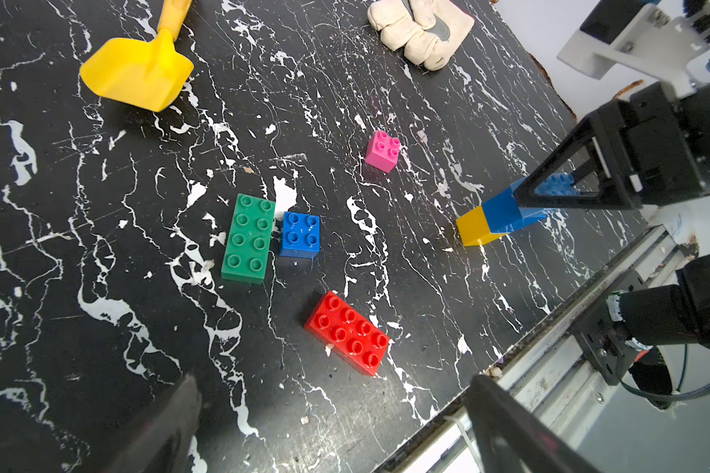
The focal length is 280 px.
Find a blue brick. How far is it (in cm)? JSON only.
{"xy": [300, 234], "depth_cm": 23.3}
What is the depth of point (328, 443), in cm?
20.3
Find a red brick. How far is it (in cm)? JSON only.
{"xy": [347, 332], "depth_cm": 21.7}
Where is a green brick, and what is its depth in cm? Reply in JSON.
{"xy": [249, 238], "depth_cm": 21.6}
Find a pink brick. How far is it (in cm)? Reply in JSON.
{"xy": [382, 150], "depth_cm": 29.8}
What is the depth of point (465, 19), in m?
0.518
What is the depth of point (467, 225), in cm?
31.1
